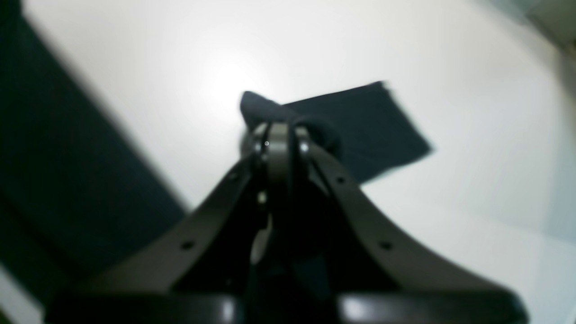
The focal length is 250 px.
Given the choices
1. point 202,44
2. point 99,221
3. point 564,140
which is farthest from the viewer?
point 564,140

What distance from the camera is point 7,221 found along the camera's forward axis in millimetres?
163

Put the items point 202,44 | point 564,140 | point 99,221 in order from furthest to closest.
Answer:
point 564,140 → point 202,44 → point 99,221

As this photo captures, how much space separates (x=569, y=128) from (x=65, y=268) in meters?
0.605

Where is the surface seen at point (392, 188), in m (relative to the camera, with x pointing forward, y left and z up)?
(0.245, -0.103, -0.026)

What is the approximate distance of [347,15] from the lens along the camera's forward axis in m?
0.299

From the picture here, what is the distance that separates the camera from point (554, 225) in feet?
0.943

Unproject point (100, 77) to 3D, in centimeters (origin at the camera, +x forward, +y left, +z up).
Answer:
(20.6, 15.8, 7.1)

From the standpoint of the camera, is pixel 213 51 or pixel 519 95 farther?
pixel 519 95

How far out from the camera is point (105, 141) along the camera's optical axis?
0.191 meters

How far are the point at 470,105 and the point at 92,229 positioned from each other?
413 mm

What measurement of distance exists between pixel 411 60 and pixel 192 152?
0.280 metres

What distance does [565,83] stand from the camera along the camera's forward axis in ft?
1.257

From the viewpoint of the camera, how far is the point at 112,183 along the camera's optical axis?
0.185 metres

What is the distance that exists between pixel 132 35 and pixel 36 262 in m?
0.195

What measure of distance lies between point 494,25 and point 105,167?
53.6 cm

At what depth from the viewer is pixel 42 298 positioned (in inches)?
6.25

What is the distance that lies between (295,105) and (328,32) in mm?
108

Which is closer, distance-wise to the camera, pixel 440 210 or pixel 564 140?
pixel 440 210

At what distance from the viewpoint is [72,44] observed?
0.682ft

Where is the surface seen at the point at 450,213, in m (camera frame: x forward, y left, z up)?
(0.253, -0.167, -0.053)

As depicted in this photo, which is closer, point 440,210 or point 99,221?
point 99,221

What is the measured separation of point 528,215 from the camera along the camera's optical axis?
28.2 cm
